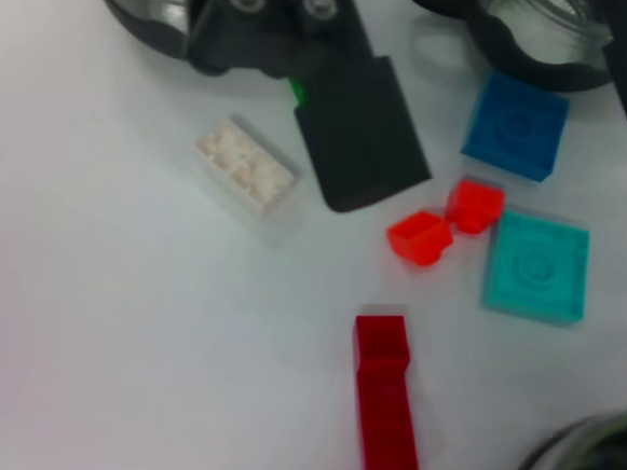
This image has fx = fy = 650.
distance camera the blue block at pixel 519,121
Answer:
roughly 0.236 m
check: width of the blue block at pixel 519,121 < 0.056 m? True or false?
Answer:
true
